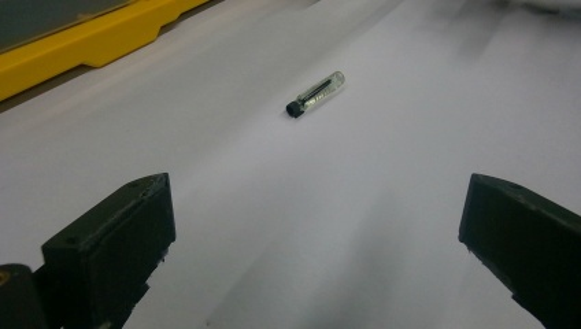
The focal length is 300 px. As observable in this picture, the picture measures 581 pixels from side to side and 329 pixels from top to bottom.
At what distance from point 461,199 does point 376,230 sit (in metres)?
0.056

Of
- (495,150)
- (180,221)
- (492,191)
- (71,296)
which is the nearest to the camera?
(71,296)

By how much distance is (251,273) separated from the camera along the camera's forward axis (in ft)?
0.435

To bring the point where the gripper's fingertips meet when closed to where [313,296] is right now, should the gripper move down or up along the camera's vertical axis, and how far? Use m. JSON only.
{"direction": "down", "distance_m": 0.050}

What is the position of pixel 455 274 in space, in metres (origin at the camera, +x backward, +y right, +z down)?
(-0.139, 0.077, 0.052)

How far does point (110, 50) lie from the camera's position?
0.209 metres

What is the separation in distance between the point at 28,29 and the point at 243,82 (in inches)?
5.26

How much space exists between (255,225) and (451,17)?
0.960 feet

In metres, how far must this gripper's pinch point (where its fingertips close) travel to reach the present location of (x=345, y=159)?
0.067

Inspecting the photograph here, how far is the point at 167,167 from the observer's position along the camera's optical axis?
16.3cm

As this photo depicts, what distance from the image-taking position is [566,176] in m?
0.180

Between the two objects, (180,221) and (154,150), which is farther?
(154,150)

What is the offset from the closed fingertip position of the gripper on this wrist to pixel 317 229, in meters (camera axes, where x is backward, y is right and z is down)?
(-0.034, 0.004, 0.025)

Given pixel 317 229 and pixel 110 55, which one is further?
pixel 110 55

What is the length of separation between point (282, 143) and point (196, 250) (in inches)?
3.07

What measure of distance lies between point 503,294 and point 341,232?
7.7 centimetres

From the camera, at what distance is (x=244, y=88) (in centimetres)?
20.8

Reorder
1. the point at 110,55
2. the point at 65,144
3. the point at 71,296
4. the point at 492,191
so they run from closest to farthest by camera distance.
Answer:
1. the point at 71,296
2. the point at 492,191
3. the point at 65,144
4. the point at 110,55

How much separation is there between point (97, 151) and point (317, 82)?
0.147 metres

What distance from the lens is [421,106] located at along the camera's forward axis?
21.0cm

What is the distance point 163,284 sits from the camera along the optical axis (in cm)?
12.7

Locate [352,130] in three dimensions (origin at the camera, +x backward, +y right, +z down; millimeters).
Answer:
(-190, 40, -22)

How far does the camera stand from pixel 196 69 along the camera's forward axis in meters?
0.217

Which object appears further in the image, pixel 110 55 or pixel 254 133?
pixel 110 55

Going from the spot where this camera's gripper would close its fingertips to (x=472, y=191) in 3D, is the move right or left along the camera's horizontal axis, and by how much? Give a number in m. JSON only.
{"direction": "right", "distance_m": 0.043}

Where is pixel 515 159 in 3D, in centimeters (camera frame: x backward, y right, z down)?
(-18.5, 14.2, -0.3)

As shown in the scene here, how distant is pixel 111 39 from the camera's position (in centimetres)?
20.5
